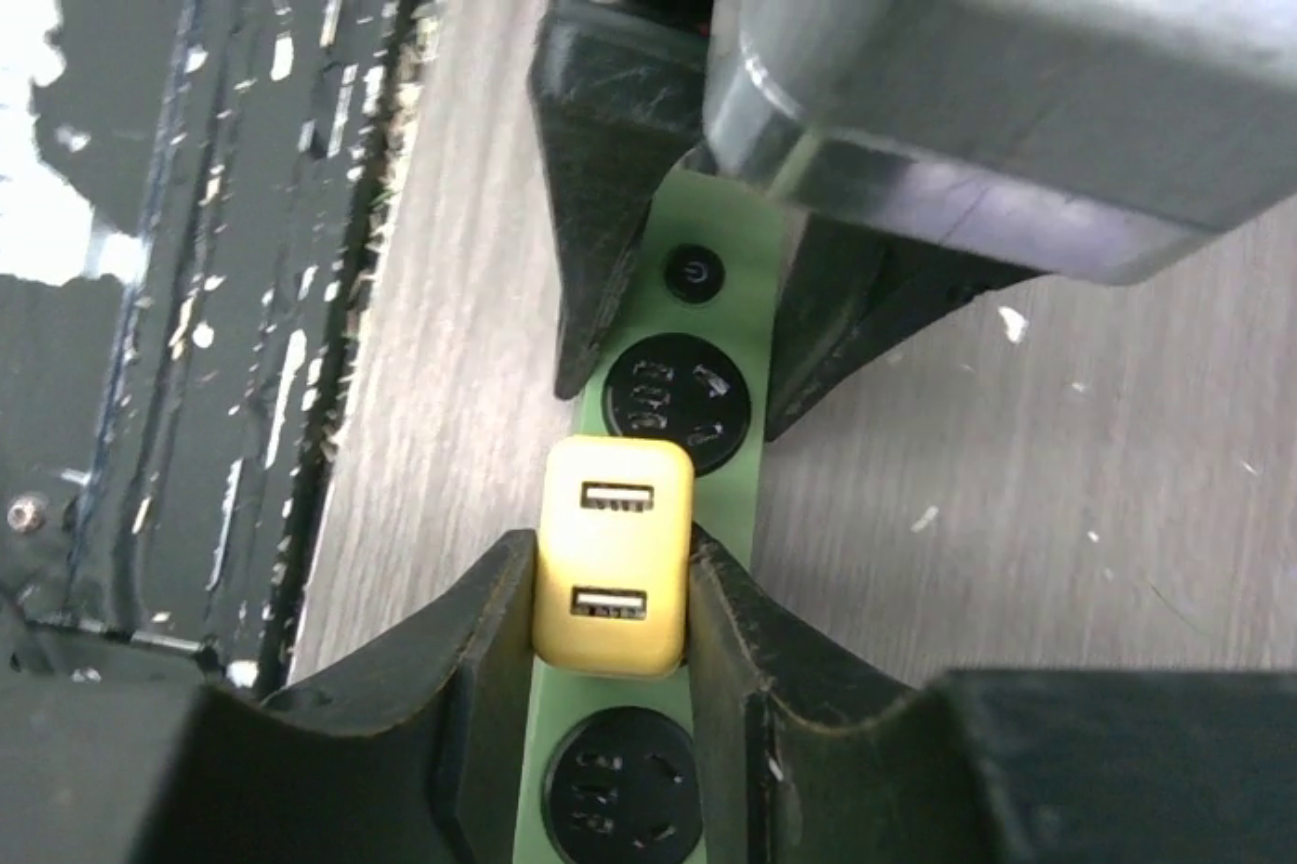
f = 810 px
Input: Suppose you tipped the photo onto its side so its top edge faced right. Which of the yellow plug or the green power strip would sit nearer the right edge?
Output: the green power strip
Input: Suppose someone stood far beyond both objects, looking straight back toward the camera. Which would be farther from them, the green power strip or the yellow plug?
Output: the yellow plug
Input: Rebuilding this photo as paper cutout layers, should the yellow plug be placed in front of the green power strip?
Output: yes
